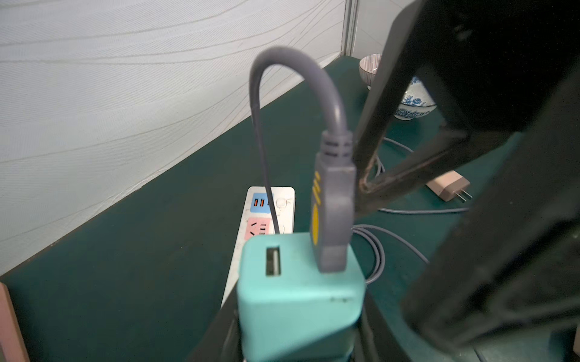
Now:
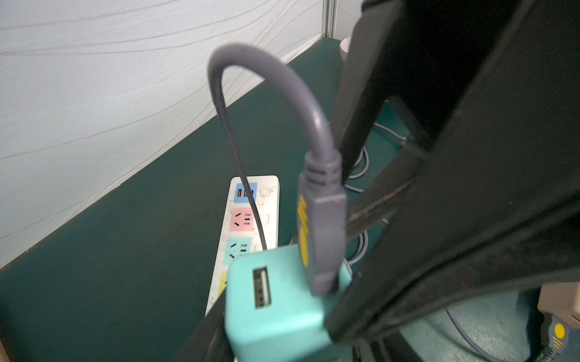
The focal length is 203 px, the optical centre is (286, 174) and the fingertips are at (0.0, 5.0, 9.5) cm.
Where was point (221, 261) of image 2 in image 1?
[235, 269]
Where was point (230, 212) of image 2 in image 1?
[245, 220]
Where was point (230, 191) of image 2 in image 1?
[247, 200]
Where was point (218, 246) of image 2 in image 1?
[233, 255]
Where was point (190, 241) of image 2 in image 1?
[205, 246]
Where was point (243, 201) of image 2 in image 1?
[259, 210]
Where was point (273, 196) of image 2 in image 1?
[289, 208]
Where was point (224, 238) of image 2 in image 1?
[239, 246]
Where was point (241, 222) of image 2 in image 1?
[256, 232]
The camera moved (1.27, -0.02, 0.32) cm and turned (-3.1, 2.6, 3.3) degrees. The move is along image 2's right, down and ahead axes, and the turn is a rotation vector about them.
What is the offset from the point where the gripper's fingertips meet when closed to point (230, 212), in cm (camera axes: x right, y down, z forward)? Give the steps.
Same point in image 1: (245, 220)
Lens distortion: small
Without the rotation = (245, 220) rotated by (3.1, -2.6, -3.3) degrees = (238, 212)
Disparity in x = 238 - 230 = 8 px, too small to triangulate
Depth ≈ 30.3 cm
Right of the camera ≈ -8.5 cm
Down from the camera ≈ 5.2 cm
From the fingertips = (right, down, depth) - fingertips = (-8.5, 5.2, 30.3) - (0.0, 5.0, 9.5) = (-8.5, 0.2, 20.8) cm
Would the fingertips close on that exact spot? no
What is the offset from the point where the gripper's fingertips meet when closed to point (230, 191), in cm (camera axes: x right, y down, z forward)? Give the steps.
Same point in image 1: (247, 200)
Lens distortion: small
Without the rotation = (247, 200) rotated by (3.1, -2.6, -3.3) degrees = (239, 192)
Disparity in x = 239 - 230 = 9 px, too small to triangulate
Depth ≈ 32.3 cm
Right of the camera ≈ -8.9 cm
Down from the camera ≈ 2.5 cm
From the fingertips = (right, down, depth) - fingertips = (-8.9, 2.5, 32.3) - (0.0, 5.0, 9.5) = (-8.9, -2.5, 22.8) cm
Would the fingertips close on that exact spot? no
